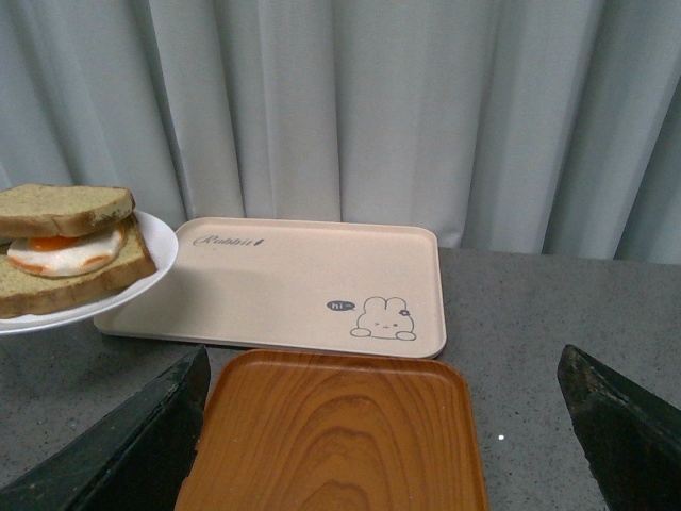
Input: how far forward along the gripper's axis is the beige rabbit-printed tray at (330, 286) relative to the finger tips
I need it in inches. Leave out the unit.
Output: 13.9
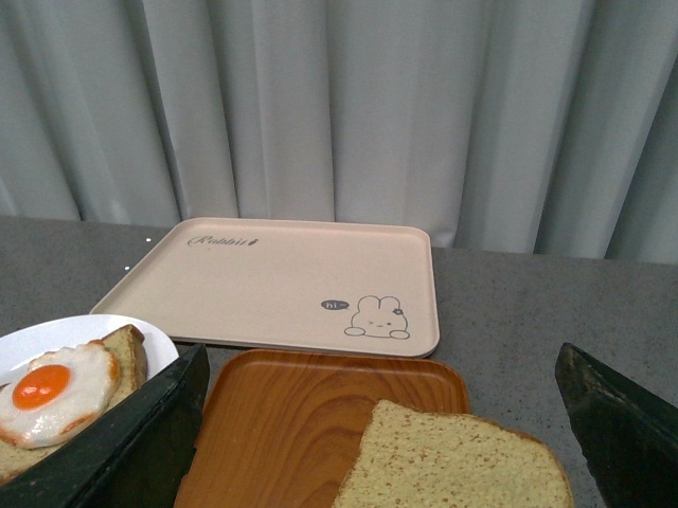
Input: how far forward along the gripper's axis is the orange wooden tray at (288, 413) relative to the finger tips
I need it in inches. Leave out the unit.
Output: 6.6
